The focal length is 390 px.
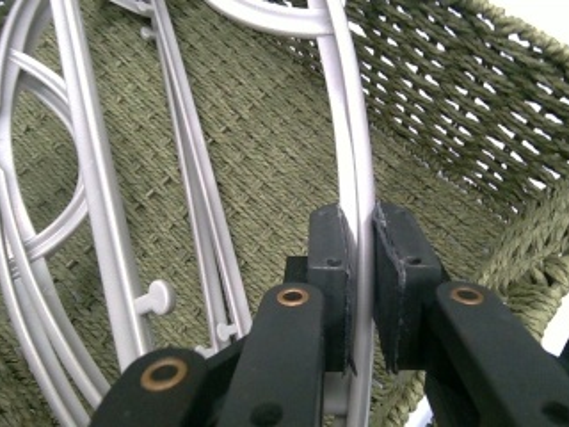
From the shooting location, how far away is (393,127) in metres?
0.253

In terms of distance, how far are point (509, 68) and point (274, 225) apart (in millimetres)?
150

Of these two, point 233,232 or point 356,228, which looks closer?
point 356,228

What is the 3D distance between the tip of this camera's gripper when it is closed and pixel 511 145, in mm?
130

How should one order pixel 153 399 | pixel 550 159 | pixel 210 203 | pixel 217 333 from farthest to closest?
pixel 210 203 → pixel 217 333 → pixel 550 159 → pixel 153 399

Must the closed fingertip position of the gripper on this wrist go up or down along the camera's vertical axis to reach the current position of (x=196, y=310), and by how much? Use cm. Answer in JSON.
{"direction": "down", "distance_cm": 4.8}

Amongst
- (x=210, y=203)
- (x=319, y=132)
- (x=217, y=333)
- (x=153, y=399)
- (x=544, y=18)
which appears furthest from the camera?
(x=544, y=18)

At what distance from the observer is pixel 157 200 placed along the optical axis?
0.831ft

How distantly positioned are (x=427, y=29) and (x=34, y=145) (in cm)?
25.4

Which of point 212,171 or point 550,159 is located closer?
point 550,159

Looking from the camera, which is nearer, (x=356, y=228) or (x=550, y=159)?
(x=356, y=228)

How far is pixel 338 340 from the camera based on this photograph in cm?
7.7

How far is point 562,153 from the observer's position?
170mm

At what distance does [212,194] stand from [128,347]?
0.484ft

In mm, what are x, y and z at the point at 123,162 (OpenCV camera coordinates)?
(-105, -33, 264)

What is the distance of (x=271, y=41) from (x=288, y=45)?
0.021 meters

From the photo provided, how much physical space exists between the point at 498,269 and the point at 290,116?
0.556 feet

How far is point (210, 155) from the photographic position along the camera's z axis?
261 millimetres

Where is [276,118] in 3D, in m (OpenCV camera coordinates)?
(-0.005, -0.066, 0.271)

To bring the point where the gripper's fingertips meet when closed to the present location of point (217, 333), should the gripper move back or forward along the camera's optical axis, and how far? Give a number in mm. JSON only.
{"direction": "forward", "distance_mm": 105}

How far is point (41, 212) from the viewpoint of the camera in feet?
0.829

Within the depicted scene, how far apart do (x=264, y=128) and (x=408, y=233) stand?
198mm

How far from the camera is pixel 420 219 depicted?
0.238 metres

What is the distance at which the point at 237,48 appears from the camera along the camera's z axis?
294mm

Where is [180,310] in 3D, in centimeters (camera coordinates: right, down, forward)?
(-5.9, 5.6, 22.6)

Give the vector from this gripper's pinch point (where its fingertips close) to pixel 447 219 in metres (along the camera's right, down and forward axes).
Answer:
(0.084, -0.003, 0.125)

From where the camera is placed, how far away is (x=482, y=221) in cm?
23.5
